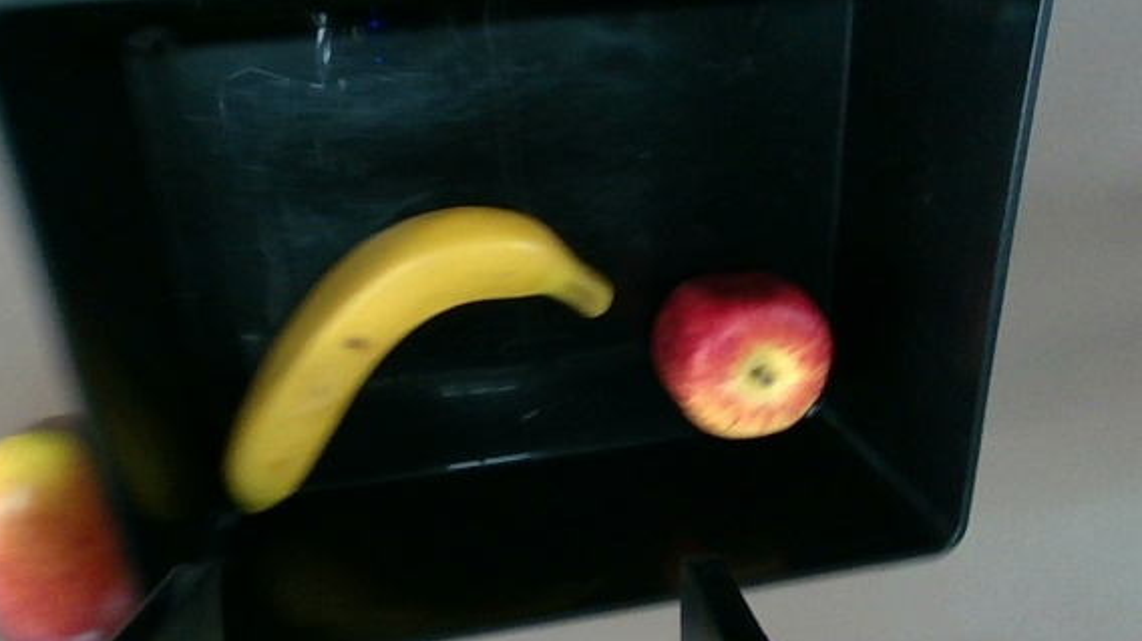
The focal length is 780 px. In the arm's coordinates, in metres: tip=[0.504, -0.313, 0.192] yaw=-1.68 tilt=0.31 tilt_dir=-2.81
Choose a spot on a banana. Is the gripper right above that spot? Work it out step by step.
Banana: pixel (391, 334)
Spot straight below the gripper: (423, 300)
Offset right in the picture ≈ -0.013 m
Offset up in the picture ≈ -0.015 m
Picture right, in the arm's axes = (cos(yaw), sin(yaw)) = (cos(-1.68), sin(-1.68)) = (-0.109, -0.994)
Picture up, in the arm's axes = (-sin(yaw), cos(yaw)) = (0.994, -0.109)
Move = offset right · picture right + offset up · picture up = -0.013 · (-0.109, -0.994) + (-0.015) · (0.994, -0.109) = (-0.013, 0.015) m
Goal = tip + move = (0.504, -0.313) + (-0.013, 0.015) = (0.491, -0.298) m
Length of the move = √((-0.013)² + 0.015²) = 0.01985 m
Lined up (within 0.02 m)? 0.01985 < 0.02, so yes
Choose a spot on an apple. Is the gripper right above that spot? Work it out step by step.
Apple: pixel (742, 356)
Spot straight below the gripper: (423, 300)
Offset right in the picture ≈ 0.125 m
Offset up in the picture ≈ -0.024 m
Picture right, in the arm's axes = (cos(yaw), sin(yaw)) = (cos(-1.68), sin(-1.68)) = (-0.109, -0.994)
Picture up, in the arm's axes = (-sin(yaw), cos(yaw)) = (0.994, -0.109)
Move = offset right · picture right + offset up · picture up = 0.125 · (-0.109, -0.994) + (-0.024) · (0.994, -0.109) = (-0.037, -0.122) m
Goal = tip + move = (0.504, -0.313) + (-0.037, -0.122) = (0.467, -0.435) m
Length of the move = √((-0.037)² + (-0.122)²) = 0.127 m
Lined up (within 0.02 m)? 0.127 ≥ 0.02, so no
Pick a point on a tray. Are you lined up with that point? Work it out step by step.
Tray: pixel (1002, 193)
Spot straight below the gripper: (423, 300)
Offset right in the picture ≈ 0.205 m
Offset up in the picture ≈ 0.045 m
Picture right, in the arm's axes = (cos(yaw), sin(yaw)) = (cos(-1.68), sin(-1.68)) = (-0.109, -0.994)
Picture up, in the arm's axes = (-sin(yaw), cos(yaw)) = (0.994, -0.109)
Move = offset right · picture right + offset up · picture up = 0.205 · (-0.109, -0.994) + 0.045 · (0.994, -0.109) = (0.022, -0.209) m
Goal = tip + move = (0.504, -0.313) + (0.022, -0.209) = (0.526, -0.522) m
Length of the move = √(0.022² + (-0.209)²) = 0.210 m
Lined up (within 0.02 m)? 0.210 ≥ 0.02, so no
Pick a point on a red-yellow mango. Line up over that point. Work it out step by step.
Red-yellow mango: pixel (35, 545)
Spot straight below the gripper: (423, 300)
Offset right in the picture ≈ -0.162 m
Offset up in the picture ≈ -0.090 m
Picture right, in the arm's axes = (cos(yaw), sin(yaw)) = (cos(-1.68), sin(-1.68)) = (-0.109, -0.994)
Picture up, in the arm's axes = (-sin(yaw), cos(yaw)) = (0.994, -0.109)
Move = offset right · picture right + offset up · picture up = -0.162 · (-0.109, -0.994) + (-0.090) · (0.994, -0.109) = (-0.072, 0.171) m
Goal = tip + move = (0.504, -0.313) + (-0.072, 0.171) = (0.432, -0.142) m
Length of the move = √((-0.072)² + 0.171²) = 0.186 m
Lined up before moving (within 0.02 m)? 0.186 ≥ 0.02, so no
